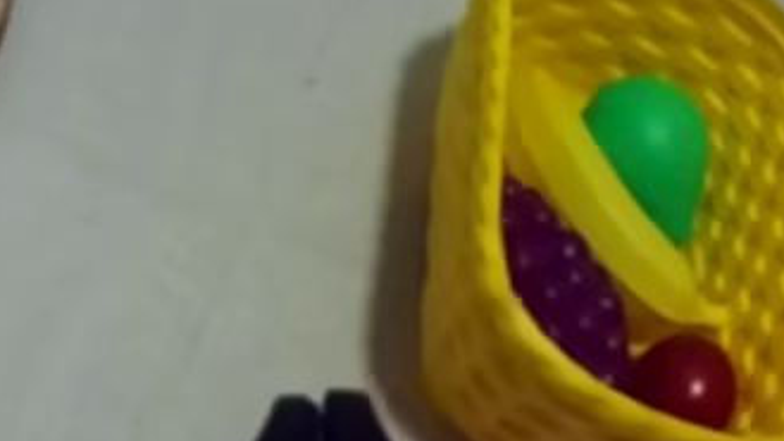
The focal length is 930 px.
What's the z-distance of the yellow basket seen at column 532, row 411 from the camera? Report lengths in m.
Roughly 0.273m

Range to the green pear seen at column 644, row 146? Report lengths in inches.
Roughly 14.4in

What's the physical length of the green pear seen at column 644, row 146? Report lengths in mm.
Roughly 66mm

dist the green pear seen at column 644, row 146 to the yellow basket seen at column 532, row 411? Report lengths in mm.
Roughly 143mm

